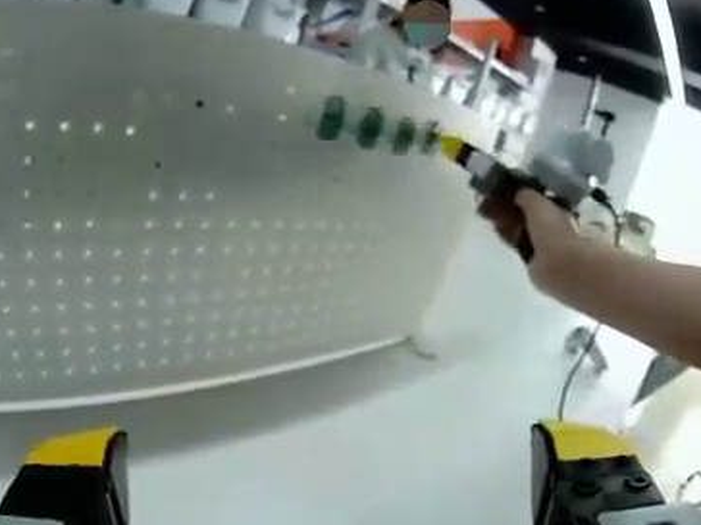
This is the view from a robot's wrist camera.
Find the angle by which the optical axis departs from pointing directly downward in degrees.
67
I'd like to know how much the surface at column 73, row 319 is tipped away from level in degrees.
90
